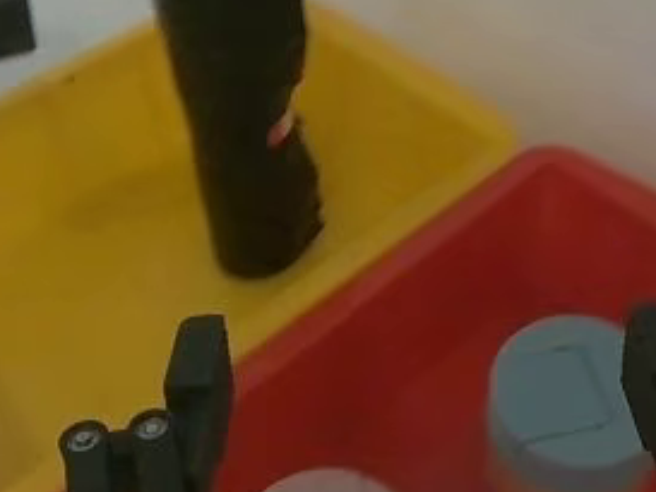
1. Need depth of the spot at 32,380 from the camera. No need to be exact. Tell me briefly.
The spot at 32,380 lies at roughly 0.40 m from the camera.
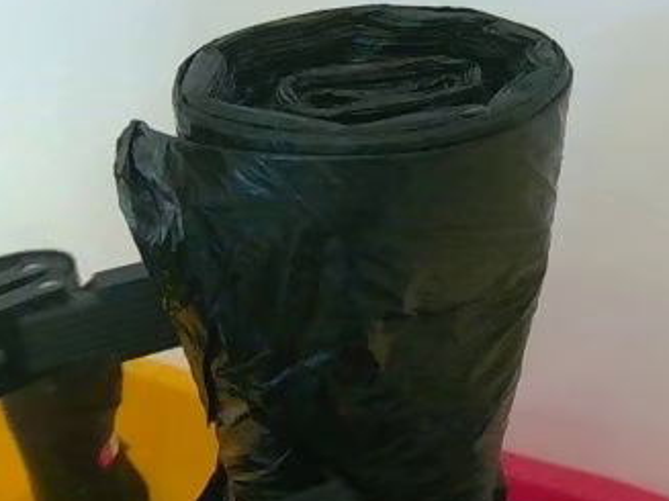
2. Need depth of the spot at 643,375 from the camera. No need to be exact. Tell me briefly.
The spot at 643,375 lies at roughly 0.35 m from the camera.
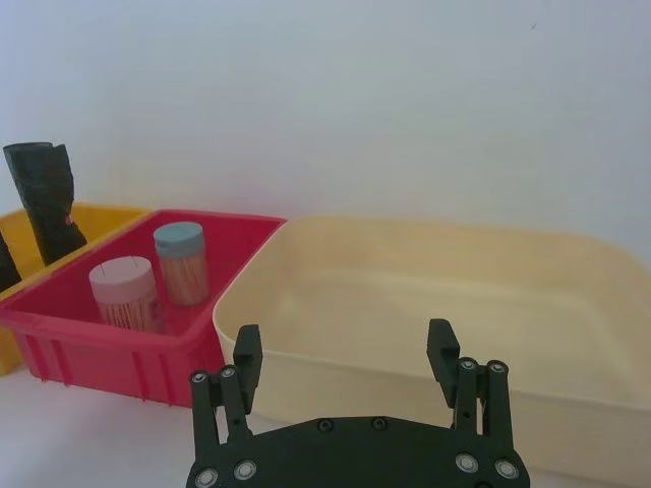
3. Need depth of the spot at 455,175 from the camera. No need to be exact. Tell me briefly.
The spot at 455,175 lies at roughly 0.46 m from the camera.
